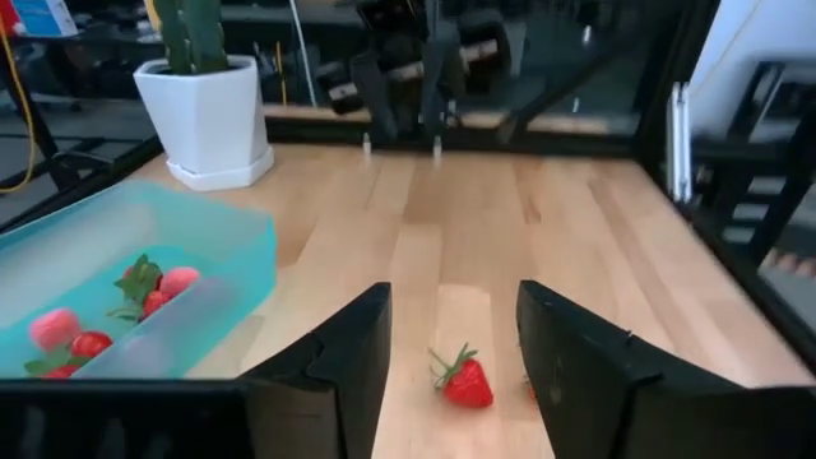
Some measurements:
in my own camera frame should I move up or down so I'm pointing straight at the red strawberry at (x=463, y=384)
down

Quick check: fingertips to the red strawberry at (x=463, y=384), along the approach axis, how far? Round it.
approx. 13 cm

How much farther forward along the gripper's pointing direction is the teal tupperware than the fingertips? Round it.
approx. 25 cm

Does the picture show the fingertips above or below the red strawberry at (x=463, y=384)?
above

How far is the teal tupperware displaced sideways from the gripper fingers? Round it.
33 cm to the left

